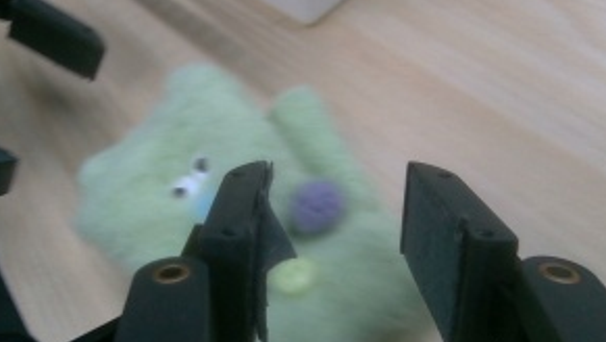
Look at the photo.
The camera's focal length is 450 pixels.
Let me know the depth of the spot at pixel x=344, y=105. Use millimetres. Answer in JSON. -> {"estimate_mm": 198}
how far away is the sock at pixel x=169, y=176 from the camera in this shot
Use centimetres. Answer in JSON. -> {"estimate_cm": 14.0}
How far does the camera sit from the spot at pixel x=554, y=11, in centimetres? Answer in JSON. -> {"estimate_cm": 20.3}
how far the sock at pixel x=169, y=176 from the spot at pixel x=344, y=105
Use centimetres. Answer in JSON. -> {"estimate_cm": 8.9}
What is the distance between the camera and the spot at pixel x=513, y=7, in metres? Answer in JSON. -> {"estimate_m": 0.209}
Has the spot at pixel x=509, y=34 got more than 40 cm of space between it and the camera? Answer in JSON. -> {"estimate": false}
